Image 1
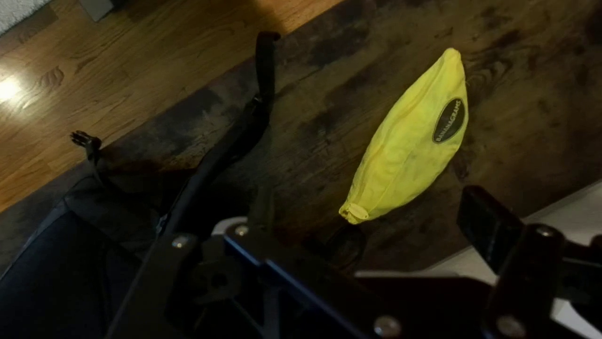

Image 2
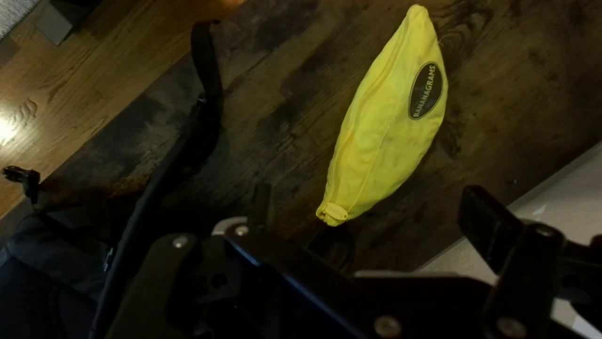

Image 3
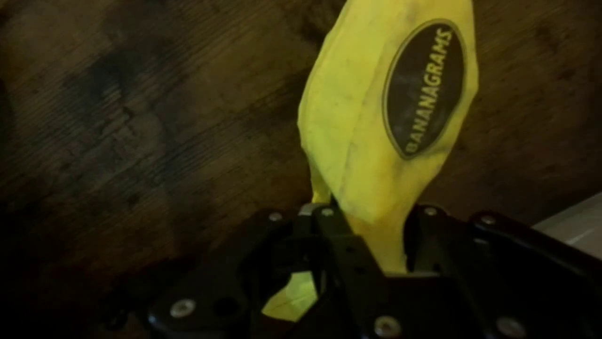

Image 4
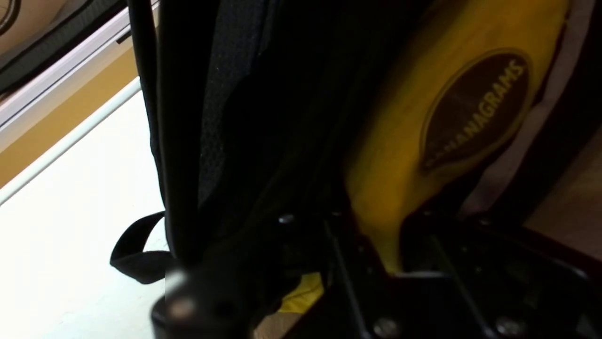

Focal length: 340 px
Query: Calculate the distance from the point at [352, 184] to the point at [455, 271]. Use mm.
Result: Straight line: 66 mm.
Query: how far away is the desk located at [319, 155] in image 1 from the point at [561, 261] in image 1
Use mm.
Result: 333 mm or so.
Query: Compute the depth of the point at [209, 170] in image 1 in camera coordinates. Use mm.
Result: The camera is 347 mm from the point at [209, 170] in image 1.
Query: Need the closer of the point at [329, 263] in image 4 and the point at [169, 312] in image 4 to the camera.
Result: The nearer one is the point at [169, 312] in image 4.
